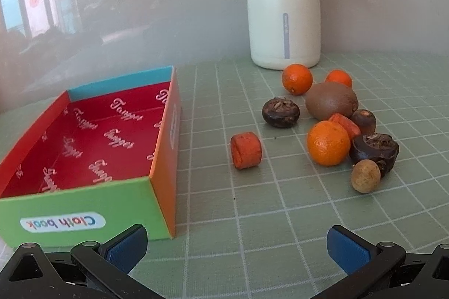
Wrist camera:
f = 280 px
(1) In a y-up frame laid over the photo, is the y component of the offset vector from the orange carrot chunk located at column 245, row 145 toward the brown kiwi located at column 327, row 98 positive or negative?
Solution: positive
(2) For someone behind the camera facing the same way, is the brown kiwi on their left-hand side?
Solution: no
(3) In the camera image, is it false that the orange carrot chunk isn't on the brown kiwi's left?
Solution: yes
